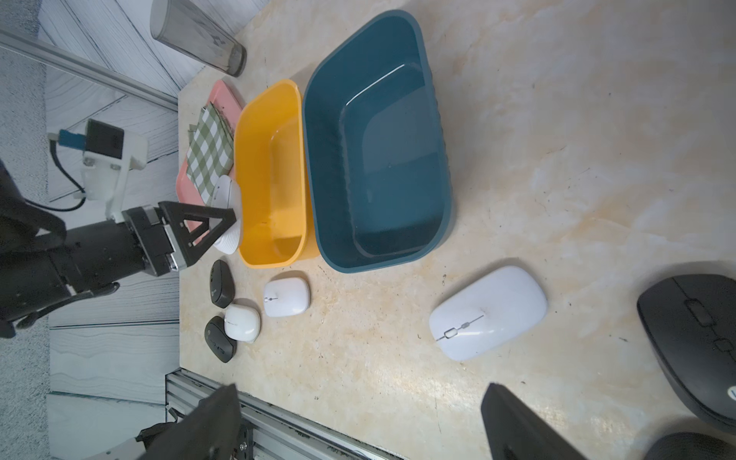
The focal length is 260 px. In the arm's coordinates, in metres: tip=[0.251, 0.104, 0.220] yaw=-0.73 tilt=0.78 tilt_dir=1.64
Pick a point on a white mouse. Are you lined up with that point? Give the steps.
White mouse: pixel (499, 307)
Spot straight below the gripper: (477, 308)
Offset right in the picture ≈ 0.019 m
Offset up in the picture ≈ 0.003 m
Picture right, in the arm's axes = (cos(yaw), sin(yaw)) = (cos(-0.73), sin(-0.73)) = (0.745, -0.667)
Picture up, in the arm's axes = (-sin(yaw), cos(yaw)) = (0.667, 0.745)
Move = offset right × picture right + offset up × picture up = 0.019 × (0.745, -0.667) + 0.003 × (0.667, 0.745) = (0.016, -0.010) m
Goal = tip + move = (0.251, 0.104) + (0.016, -0.010) = (0.267, 0.094) m
Length of the move = √(0.016² + (-0.010)²) = 0.019 m
Lined up (within 0.02 m)? 0.019 < 0.02, so yes
